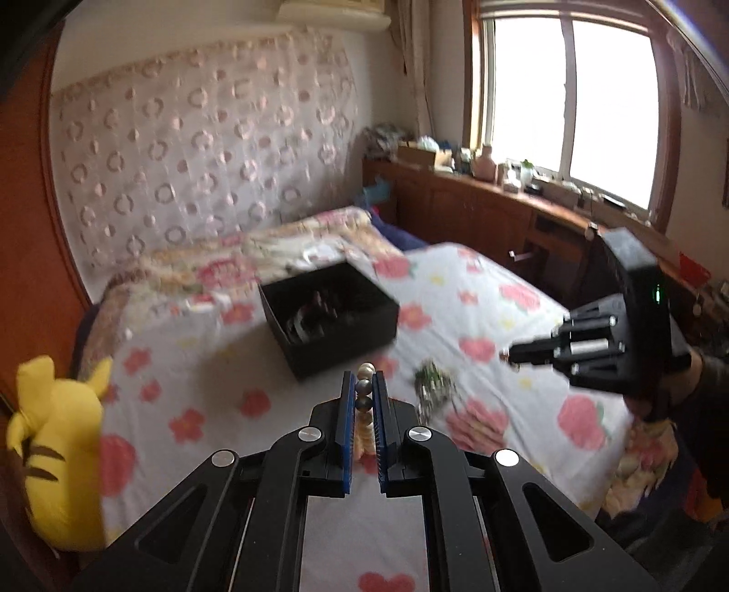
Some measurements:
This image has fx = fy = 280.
the surface at (298, 252) → the surface at (303, 149) length: 1.21 m
the surface at (532, 198) camera distance: 1.29 m
camera depth of the surface at (538, 279): 1.55 m
the surface at (389, 87) depth from viewpoint: 1.85 m
depth to the surface at (173, 168): 1.40 m
measured depth of the surface at (303, 149): 1.85 m
the surface at (414, 311) depth estimate: 0.39 m
